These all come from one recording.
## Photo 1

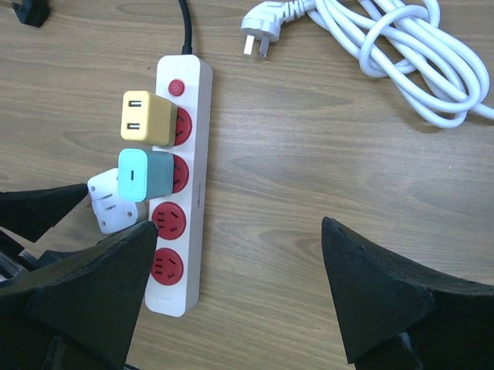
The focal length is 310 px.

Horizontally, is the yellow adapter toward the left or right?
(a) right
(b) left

b

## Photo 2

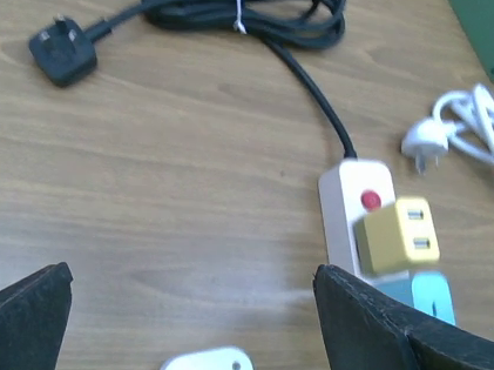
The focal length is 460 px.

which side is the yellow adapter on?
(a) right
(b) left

a

